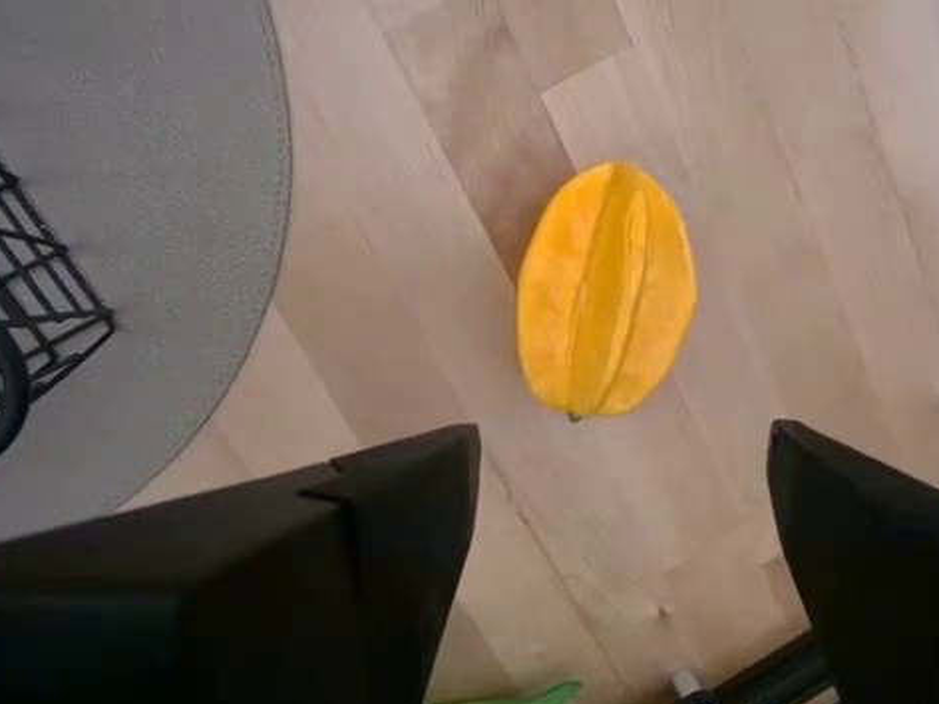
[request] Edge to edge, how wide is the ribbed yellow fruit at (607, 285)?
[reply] about 0.070 m
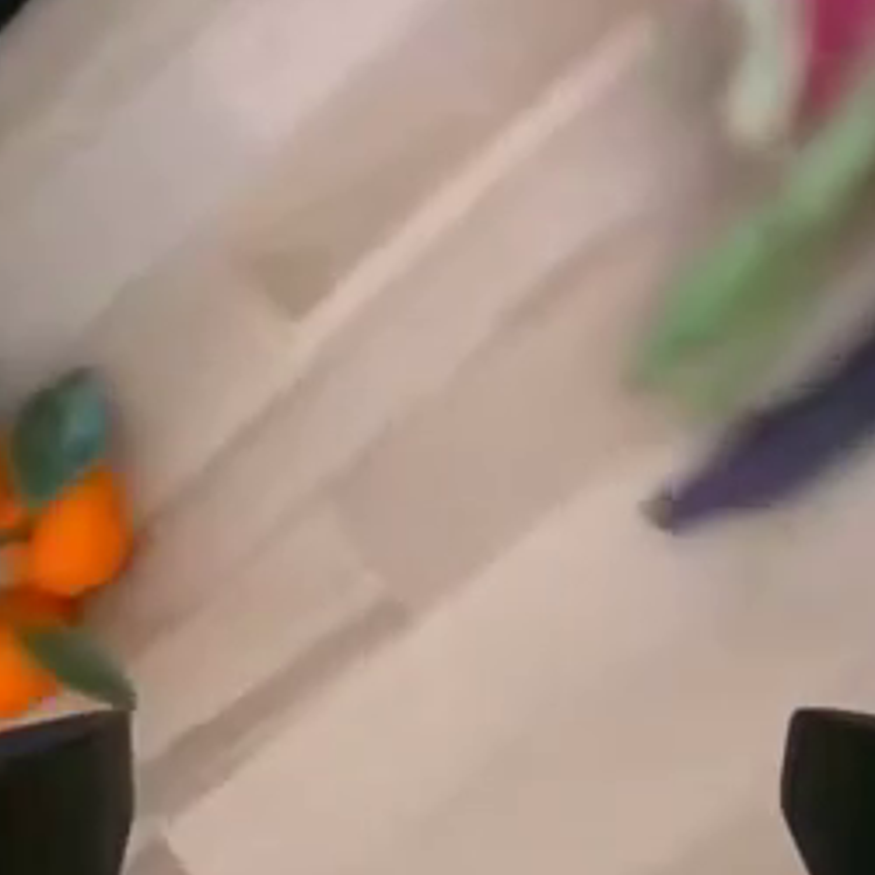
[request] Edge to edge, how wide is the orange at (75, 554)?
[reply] about 0.038 m
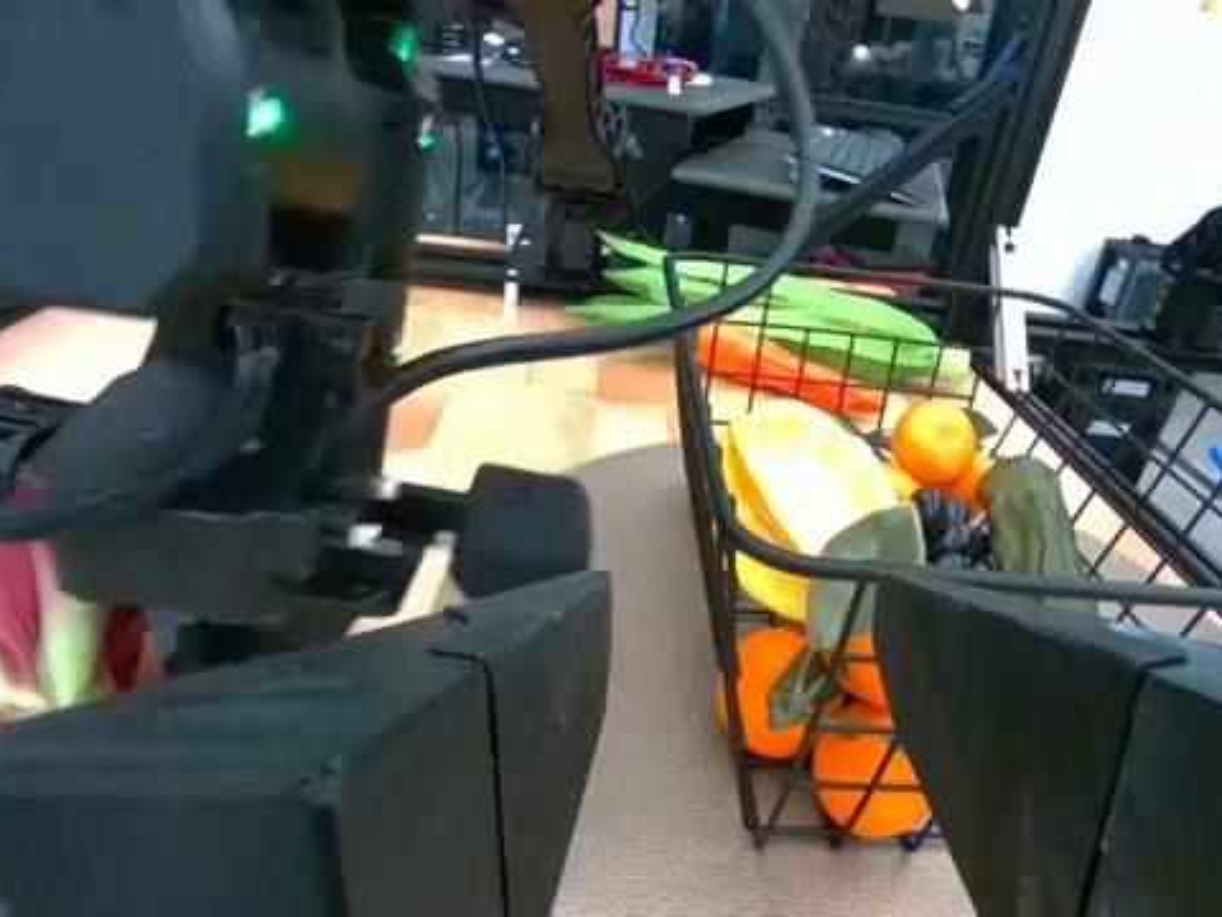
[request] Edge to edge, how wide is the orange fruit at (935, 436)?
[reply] about 0.044 m
